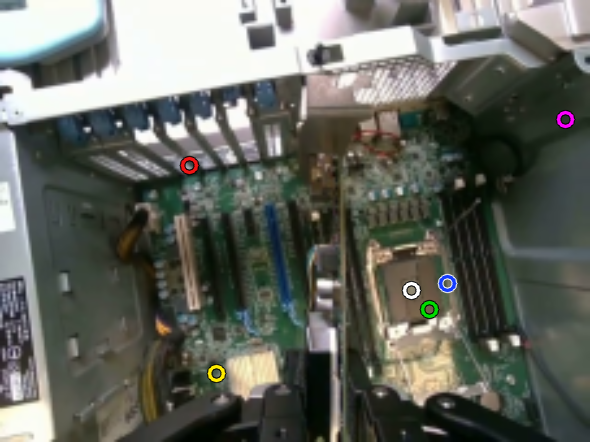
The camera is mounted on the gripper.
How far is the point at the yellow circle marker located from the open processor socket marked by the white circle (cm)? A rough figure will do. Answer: roughly 19 centimeters
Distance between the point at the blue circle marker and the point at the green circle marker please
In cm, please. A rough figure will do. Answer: roughly 3 centimeters
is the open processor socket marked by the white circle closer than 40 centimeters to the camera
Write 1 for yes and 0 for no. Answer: 1
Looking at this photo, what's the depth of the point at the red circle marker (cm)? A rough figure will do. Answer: roughly 32 centimeters
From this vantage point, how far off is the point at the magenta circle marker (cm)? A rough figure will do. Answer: roughly 23 centimeters
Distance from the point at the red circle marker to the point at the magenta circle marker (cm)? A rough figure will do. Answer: roughly 28 centimeters
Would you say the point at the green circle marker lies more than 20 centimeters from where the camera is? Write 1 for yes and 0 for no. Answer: 1
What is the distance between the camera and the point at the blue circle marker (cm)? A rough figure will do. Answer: roughly 34 centimeters
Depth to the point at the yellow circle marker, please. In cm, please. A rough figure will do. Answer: roughly 33 centimeters
